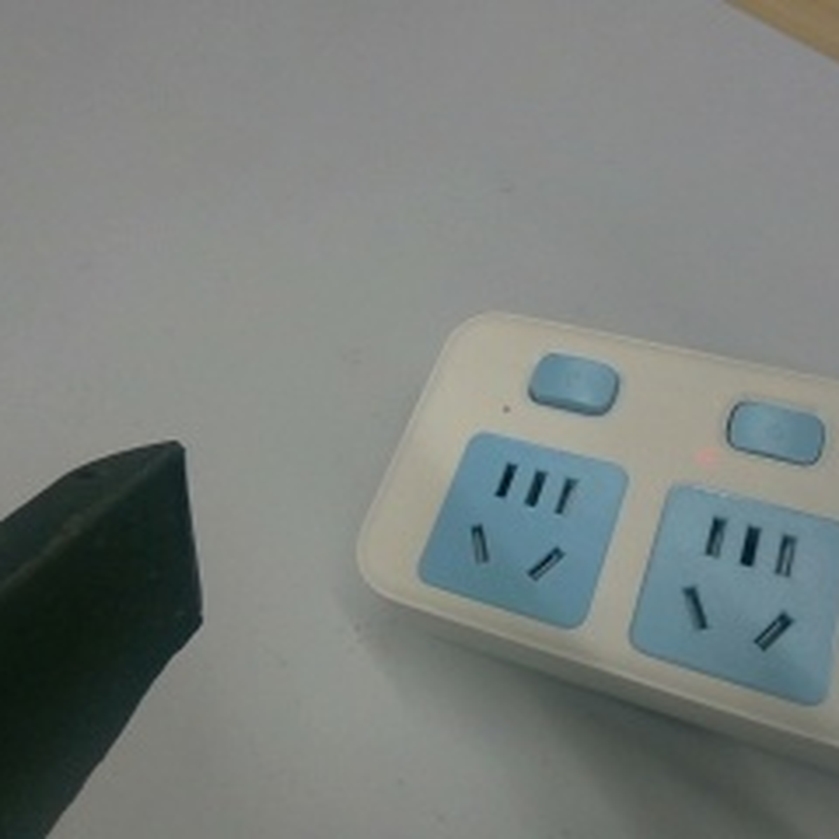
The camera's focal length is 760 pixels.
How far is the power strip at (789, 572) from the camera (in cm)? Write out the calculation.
Physical span: about 7.2 cm
Edge pixels: (752, 739), (832, 381)
Apparent span = sqrt((832 - 752)^2 + (739 - 381)^2) = 367 px
Distance from the camera = focal length * physical span / apparent span = 760 * 7.2 / 367 = 14.9 cm
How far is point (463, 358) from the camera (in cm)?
17.2
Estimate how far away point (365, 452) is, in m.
0.197
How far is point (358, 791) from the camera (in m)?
0.156
